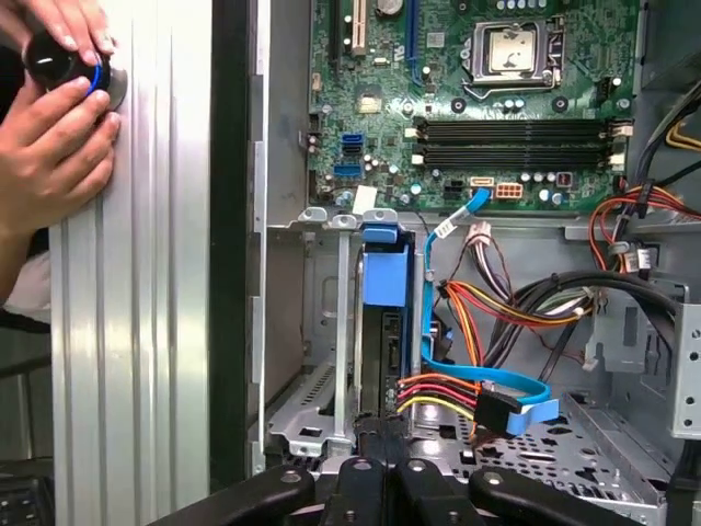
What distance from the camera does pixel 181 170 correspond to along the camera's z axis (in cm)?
40.5

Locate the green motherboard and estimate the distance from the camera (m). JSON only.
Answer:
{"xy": [439, 99], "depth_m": 0.343}

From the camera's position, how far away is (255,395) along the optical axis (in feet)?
0.730

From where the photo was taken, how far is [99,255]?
0.427 meters

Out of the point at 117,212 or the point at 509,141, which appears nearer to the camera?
the point at 509,141

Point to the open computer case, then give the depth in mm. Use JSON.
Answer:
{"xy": [236, 275], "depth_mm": 214}

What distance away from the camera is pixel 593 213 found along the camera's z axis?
1.078 feet

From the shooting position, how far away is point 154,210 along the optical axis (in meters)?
0.412

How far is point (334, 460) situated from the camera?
0.228m

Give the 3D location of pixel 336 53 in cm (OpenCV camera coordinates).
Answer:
(-1.1, -17.5, 35.1)

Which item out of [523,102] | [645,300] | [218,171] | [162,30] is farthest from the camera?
[162,30]

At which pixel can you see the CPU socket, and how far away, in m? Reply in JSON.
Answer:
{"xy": [509, 49], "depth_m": 0.326}

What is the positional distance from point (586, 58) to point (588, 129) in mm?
55

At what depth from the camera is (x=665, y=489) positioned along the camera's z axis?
23.1 centimetres

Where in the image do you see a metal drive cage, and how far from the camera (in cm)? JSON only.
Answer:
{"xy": [328, 363], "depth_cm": 37.8}

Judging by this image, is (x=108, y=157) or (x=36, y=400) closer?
(x=108, y=157)

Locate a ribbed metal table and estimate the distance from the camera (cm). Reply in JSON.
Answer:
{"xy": [130, 330], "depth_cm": 42.5}

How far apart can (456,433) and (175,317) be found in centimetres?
28.2

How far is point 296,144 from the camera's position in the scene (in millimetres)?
342

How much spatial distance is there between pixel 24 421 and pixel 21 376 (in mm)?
140

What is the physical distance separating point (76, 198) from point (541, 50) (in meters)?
0.424

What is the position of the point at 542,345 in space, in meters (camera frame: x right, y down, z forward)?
(0.158, 0.063, 0.354)

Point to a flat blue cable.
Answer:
(504, 377)
